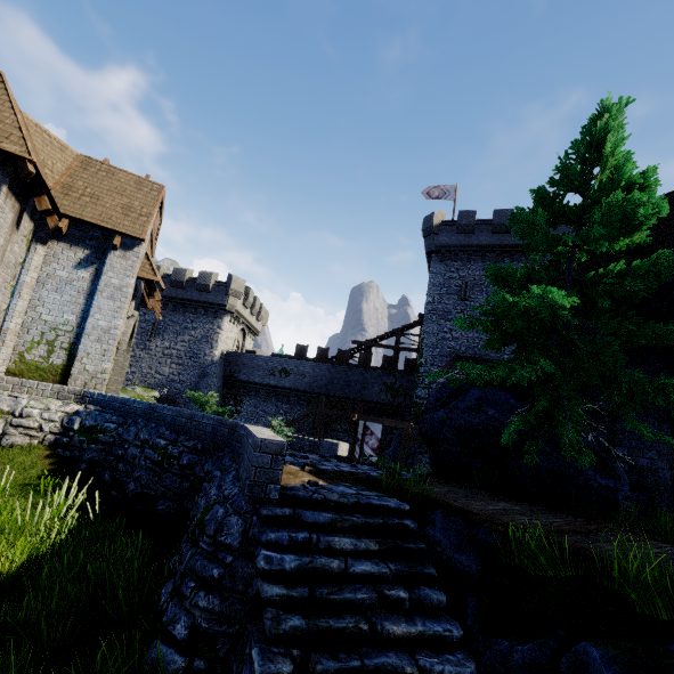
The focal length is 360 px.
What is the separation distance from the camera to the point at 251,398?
33.0m

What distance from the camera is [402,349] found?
106 feet

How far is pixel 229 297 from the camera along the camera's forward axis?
33.1 meters

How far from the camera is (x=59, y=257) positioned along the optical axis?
1176cm

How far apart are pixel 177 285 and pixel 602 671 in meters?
35.7

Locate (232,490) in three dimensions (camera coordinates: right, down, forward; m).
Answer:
(-1.49, 2.19, 5.05)

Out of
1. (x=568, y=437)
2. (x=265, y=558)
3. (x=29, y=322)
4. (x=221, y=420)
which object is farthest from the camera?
(x=29, y=322)

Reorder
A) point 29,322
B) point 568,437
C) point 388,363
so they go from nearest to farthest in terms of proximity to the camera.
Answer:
1. point 568,437
2. point 29,322
3. point 388,363

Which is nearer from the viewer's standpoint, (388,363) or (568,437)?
(568,437)

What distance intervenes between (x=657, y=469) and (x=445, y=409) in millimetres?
4654

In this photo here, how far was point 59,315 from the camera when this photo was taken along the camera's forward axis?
11556 mm

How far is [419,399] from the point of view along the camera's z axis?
27.4 meters

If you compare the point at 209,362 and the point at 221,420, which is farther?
the point at 209,362

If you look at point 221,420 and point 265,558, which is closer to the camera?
point 265,558

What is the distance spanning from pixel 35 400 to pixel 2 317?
10.7 feet

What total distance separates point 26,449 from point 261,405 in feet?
79.2

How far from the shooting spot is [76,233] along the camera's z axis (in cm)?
1207

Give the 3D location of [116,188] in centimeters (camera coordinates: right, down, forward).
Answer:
(-822, -549, 1351)

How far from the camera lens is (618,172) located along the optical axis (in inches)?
309

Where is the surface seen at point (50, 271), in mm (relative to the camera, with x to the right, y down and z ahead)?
(-9279, -2076, 11595)

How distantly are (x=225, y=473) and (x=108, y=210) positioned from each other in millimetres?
10962

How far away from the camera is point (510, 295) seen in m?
7.39

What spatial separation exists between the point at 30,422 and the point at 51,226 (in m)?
6.18
